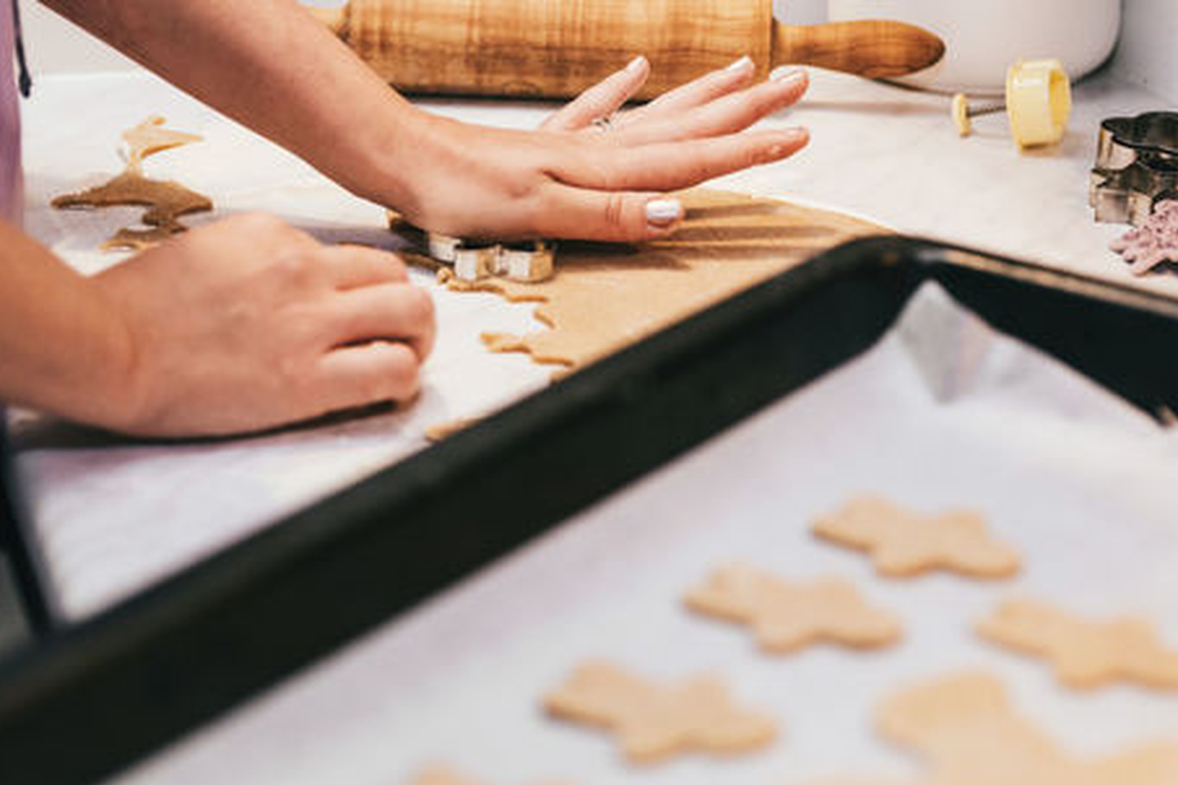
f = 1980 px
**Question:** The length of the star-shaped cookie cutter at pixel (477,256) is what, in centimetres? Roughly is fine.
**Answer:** 7 centimetres

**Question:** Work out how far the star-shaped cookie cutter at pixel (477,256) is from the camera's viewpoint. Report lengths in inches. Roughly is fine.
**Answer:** 33 inches

